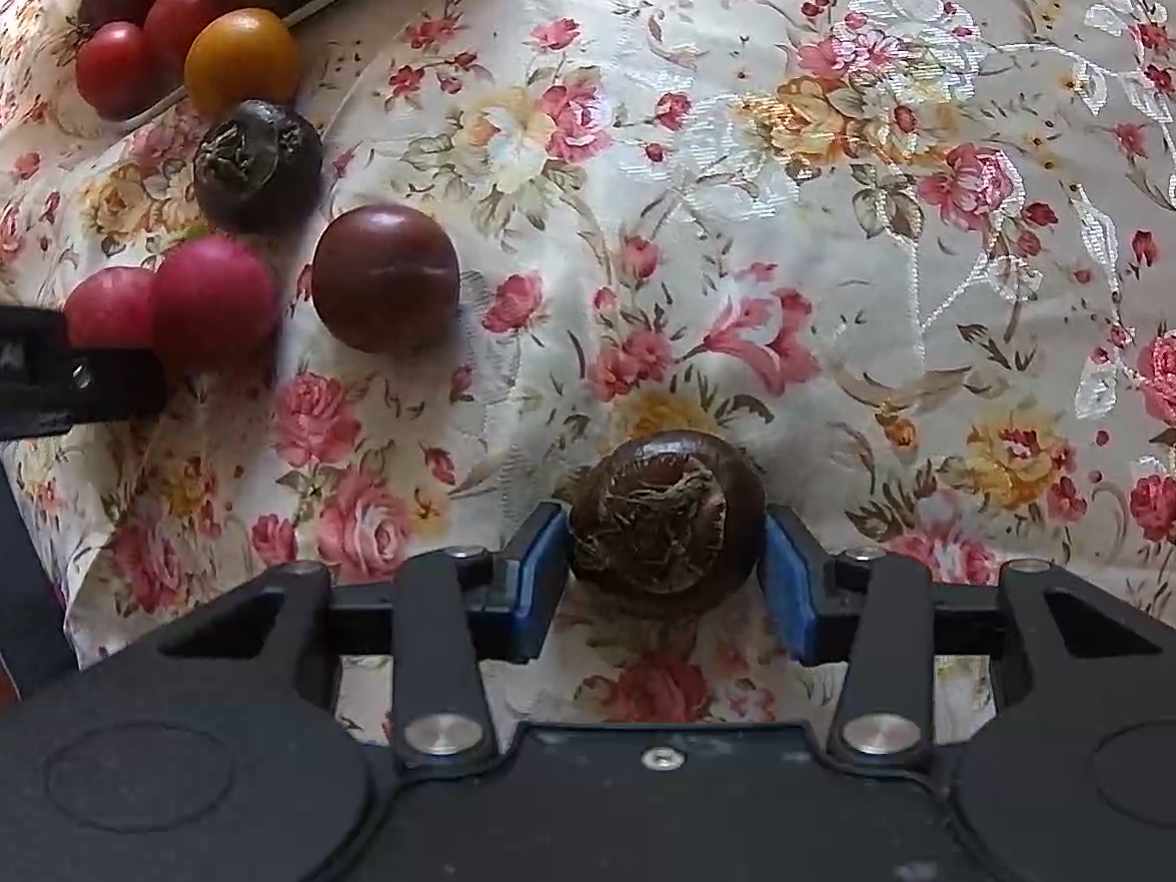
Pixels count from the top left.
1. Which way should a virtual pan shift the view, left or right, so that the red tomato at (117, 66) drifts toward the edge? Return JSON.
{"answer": "right"}
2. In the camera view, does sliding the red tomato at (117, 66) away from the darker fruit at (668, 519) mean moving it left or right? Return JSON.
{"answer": "left"}
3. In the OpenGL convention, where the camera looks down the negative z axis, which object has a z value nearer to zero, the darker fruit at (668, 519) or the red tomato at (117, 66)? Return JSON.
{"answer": "the darker fruit"}
